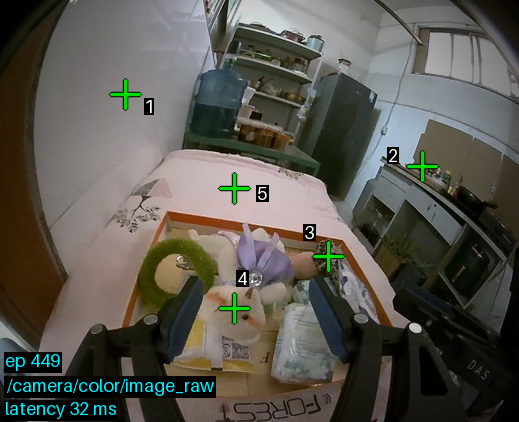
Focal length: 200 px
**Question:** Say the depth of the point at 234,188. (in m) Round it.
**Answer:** 0.47 meters

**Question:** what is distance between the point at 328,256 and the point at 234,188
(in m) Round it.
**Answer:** 0.30 meters

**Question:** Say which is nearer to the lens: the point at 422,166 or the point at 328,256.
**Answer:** the point at 328,256

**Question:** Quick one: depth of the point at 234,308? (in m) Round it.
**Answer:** 0.14 meters

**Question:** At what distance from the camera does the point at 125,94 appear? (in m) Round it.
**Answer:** 0.22 meters

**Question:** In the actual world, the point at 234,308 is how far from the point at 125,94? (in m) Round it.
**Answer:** 0.35 meters

